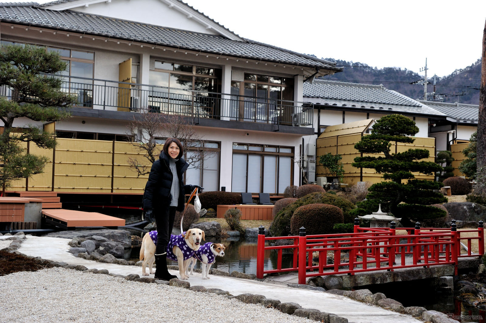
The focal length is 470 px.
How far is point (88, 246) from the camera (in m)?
10.648
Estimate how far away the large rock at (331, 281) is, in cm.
835.9
